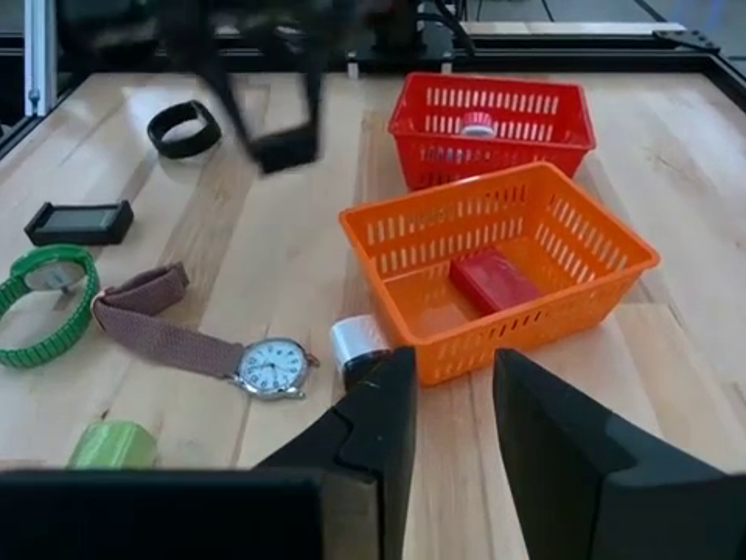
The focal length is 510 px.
Relative to the gripper's fingertips, the more distant of the red block at pixel column 491, row 280 and the flat black block at pixel column 81, row 223 is the flat black block.
On the horizontal axis of the image, the brown-strap watch is positioned relative to the gripper on the left.
Vertical direction of the brown-strap watch from the flat black block at pixel column 81, row 223 in the frame: down
